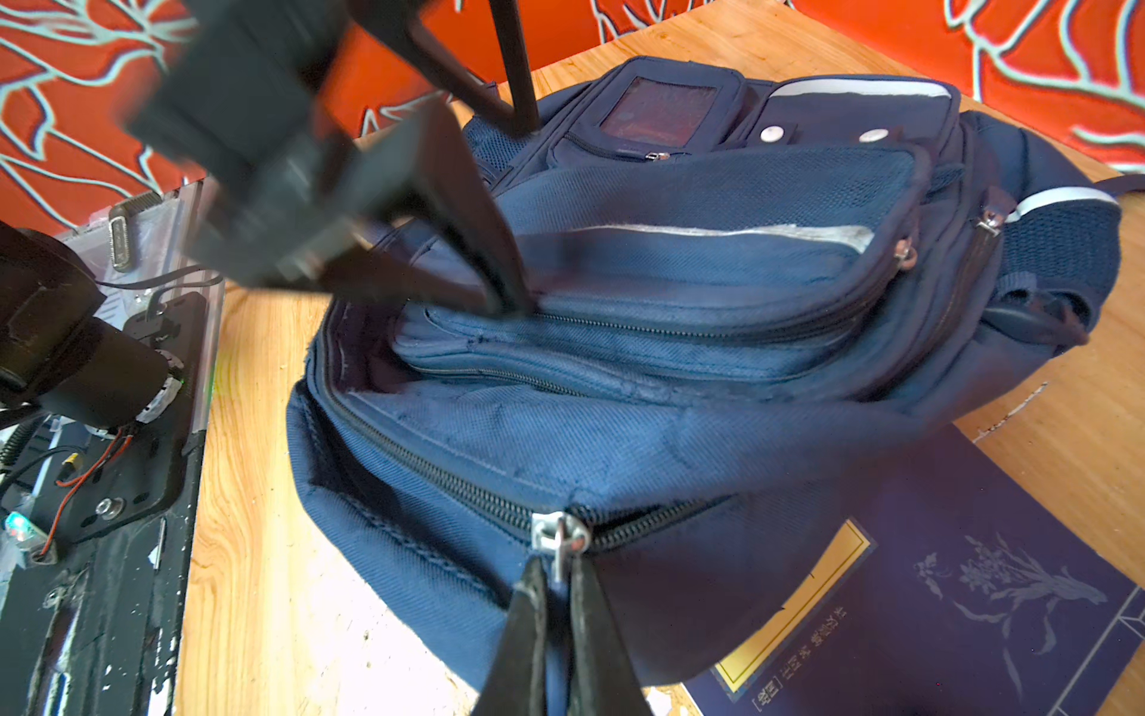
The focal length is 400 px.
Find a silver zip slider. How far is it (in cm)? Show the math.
Location: (558, 533)
Opposite edges: (531, 524), (572, 555)
Size in the image = √((572 - 531)² + (555 - 524)²) = 51 px
Physical size ≈ 1.0 cm
Depth = focal length · physical size / size in the image = 400 · 1.0 / 51 = 7.8 cm
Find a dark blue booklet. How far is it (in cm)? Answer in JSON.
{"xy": [956, 610], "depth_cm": 17.9}
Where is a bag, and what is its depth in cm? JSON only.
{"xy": [817, 257], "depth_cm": 12.0}
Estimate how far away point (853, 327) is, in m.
0.112
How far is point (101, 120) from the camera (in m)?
0.438
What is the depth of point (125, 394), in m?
0.296
